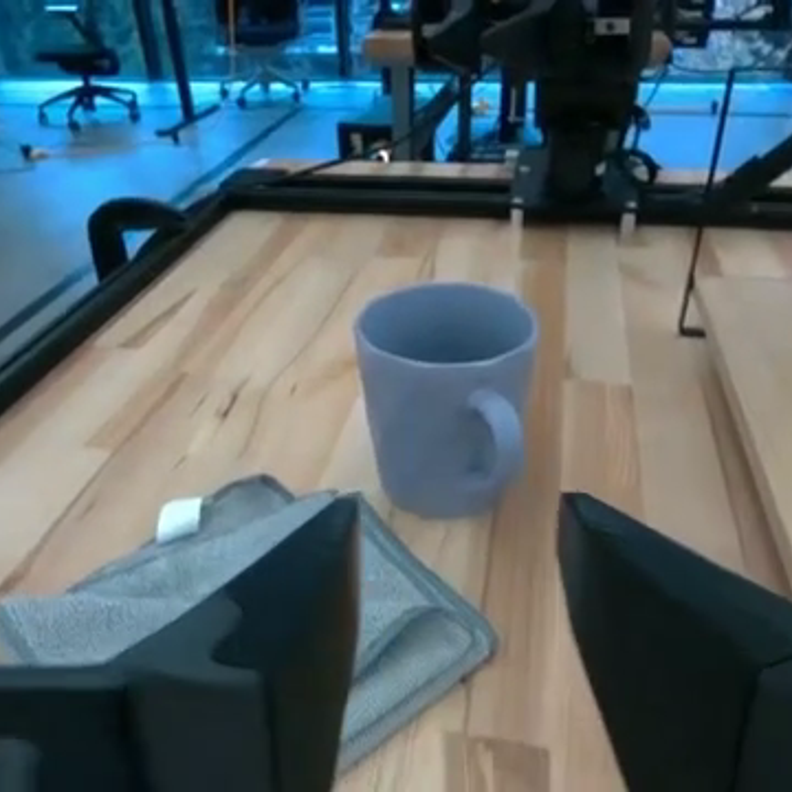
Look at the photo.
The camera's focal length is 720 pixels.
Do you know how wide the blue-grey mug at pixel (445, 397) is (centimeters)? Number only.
8
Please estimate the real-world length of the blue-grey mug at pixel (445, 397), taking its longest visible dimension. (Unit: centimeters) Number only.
12
